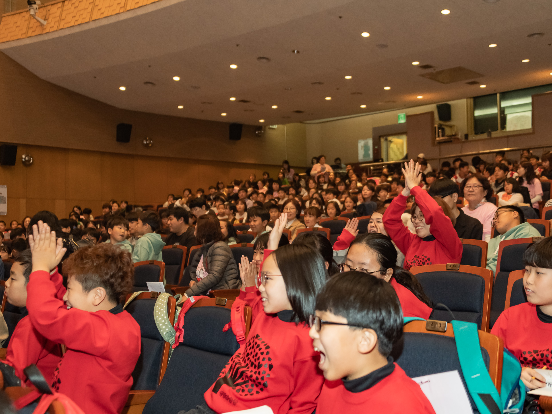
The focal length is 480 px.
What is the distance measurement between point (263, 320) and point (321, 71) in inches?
360

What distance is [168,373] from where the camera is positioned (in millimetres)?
2060

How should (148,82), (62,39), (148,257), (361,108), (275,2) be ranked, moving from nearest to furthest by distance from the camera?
(148,257)
(275,2)
(62,39)
(148,82)
(361,108)

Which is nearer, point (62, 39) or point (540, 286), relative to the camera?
point (540, 286)

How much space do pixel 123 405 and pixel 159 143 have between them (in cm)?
1315

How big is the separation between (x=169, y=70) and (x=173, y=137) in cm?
488

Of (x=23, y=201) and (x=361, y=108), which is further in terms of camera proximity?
(x=361, y=108)

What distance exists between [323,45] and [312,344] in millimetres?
8088

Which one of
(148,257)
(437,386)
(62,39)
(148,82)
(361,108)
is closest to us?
(437,386)

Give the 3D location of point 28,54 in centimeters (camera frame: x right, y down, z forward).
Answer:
(-522, -322, 1015)

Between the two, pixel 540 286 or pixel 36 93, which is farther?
pixel 36 93

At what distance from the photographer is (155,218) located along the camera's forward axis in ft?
17.5

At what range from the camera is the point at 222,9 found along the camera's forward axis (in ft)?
25.0

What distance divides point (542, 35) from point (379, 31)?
2.94m

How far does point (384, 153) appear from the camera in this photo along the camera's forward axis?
1599cm

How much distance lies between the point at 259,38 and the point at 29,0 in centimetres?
471

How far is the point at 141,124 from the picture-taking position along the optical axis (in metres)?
14.0

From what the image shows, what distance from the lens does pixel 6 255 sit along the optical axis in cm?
663

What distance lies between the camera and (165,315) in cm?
221

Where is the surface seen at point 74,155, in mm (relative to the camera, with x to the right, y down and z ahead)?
(-5317, -1365, 12690)

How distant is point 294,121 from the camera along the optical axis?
50.4 feet

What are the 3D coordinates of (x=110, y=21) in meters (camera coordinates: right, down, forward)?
(-2.85, -3.20, 8.29)

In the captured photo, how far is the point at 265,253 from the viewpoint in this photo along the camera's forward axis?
220cm
